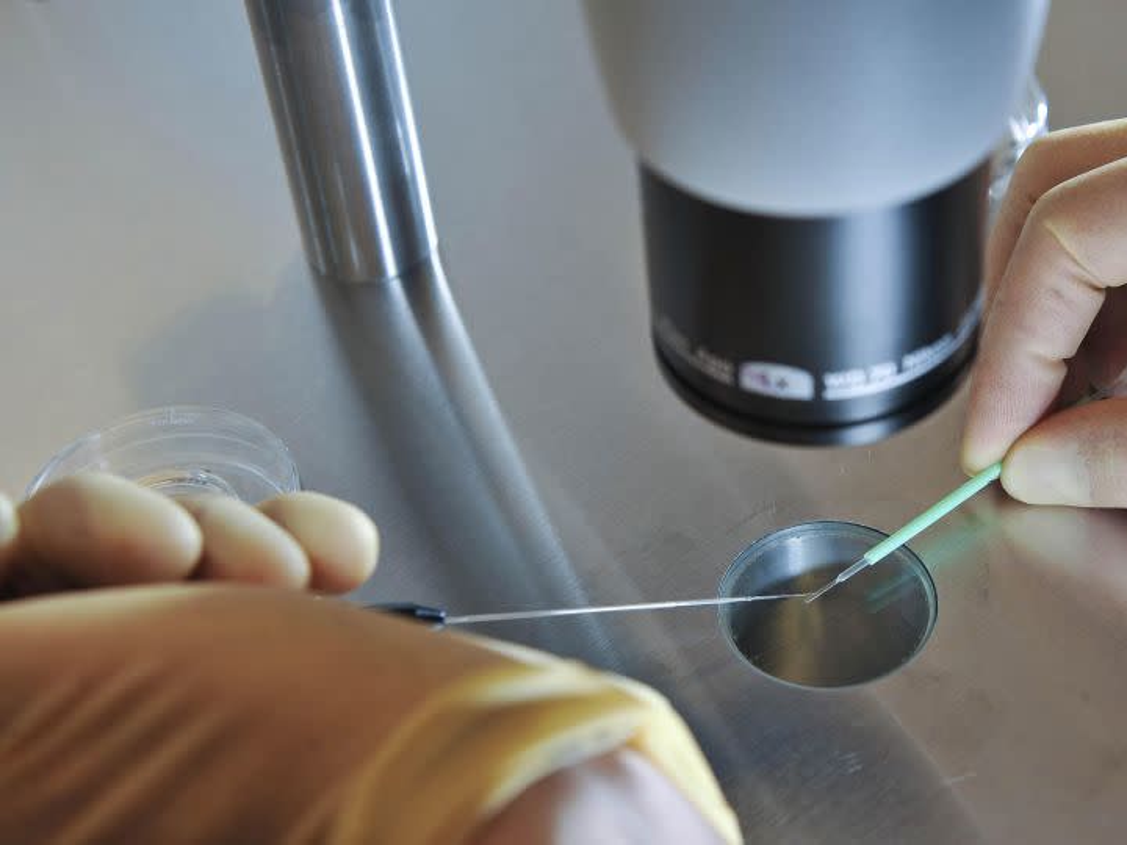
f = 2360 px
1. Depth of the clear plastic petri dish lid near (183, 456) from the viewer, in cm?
54 centimeters
